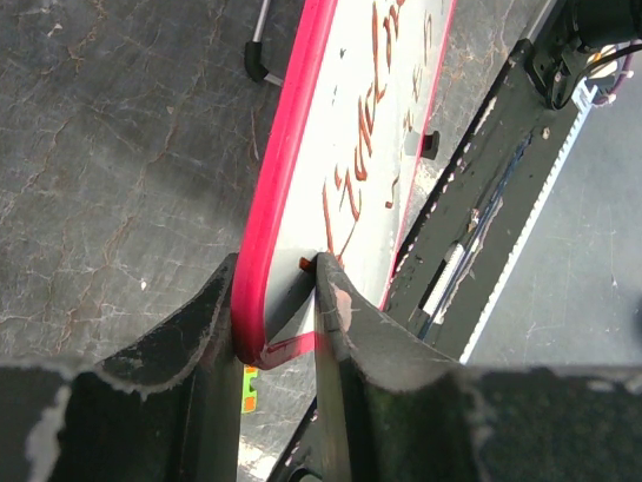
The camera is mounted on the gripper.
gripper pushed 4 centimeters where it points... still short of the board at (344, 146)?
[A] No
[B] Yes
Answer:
[A] No
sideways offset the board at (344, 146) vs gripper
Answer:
Right: 19 millimeters.
